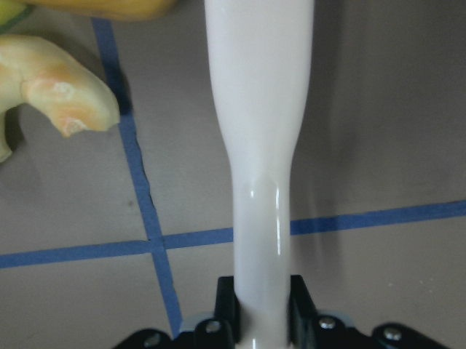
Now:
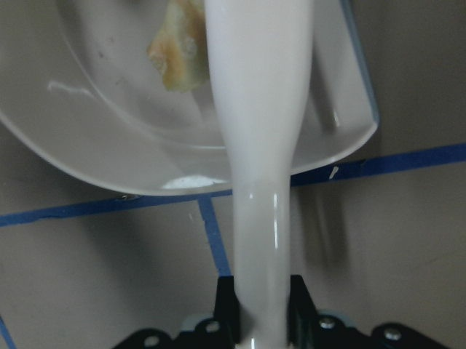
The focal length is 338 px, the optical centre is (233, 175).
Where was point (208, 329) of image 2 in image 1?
on the gripper
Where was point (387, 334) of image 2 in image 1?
on the gripper
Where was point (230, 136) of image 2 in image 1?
moved
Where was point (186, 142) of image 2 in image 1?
out of view
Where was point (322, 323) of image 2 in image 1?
on the gripper
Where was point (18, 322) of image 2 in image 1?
out of view
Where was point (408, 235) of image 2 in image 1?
[9, 317]
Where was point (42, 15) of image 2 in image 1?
out of view
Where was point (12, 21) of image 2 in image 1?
out of view
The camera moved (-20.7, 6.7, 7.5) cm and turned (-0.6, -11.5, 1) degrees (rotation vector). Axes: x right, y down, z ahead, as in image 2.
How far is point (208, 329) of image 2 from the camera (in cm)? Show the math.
Same point in image 1: it moves with the camera, so can't triangulate
Estimated depth ~ 11.1 cm
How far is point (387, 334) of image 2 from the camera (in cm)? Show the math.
Same point in image 1: it moves with the camera, so can't triangulate
Estimated depth ~ 10.5 cm
